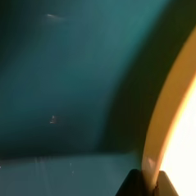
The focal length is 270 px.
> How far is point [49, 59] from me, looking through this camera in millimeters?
84 mm.
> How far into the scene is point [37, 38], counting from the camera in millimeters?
80 mm.
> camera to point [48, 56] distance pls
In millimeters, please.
83 mm.
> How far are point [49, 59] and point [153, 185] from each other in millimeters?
49 mm.
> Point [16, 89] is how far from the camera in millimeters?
85 mm.
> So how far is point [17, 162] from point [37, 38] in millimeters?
43 mm.
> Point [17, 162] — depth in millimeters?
96 mm.
